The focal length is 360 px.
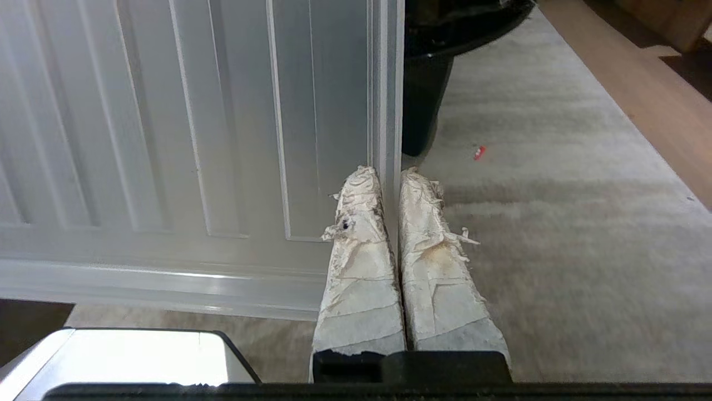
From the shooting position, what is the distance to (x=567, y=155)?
3.403ft

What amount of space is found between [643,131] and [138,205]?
136.5 cm

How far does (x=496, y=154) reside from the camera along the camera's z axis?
3.437 ft

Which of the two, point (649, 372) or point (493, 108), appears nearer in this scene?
point (649, 372)

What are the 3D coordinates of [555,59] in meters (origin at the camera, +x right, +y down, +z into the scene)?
(0.779, -0.561, 1.399)

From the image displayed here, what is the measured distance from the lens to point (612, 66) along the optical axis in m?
1.35

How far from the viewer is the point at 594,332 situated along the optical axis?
703 mm

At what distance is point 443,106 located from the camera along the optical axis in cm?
121.7

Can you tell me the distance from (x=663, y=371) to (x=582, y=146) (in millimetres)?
636

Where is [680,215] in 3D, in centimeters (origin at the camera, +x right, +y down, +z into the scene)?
(80.6, 3.3, 88.5)

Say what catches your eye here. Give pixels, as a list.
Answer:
- clear box (188, 138)

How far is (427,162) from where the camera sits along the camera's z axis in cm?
103.7

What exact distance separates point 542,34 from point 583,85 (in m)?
0.41

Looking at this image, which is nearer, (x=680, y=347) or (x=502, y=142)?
(x=680, y=347)

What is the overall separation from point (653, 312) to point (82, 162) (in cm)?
95.7

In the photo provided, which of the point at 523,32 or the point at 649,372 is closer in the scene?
the point at 649,372

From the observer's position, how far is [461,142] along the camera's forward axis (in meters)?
1.09

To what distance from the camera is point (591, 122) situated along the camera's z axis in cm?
113.5
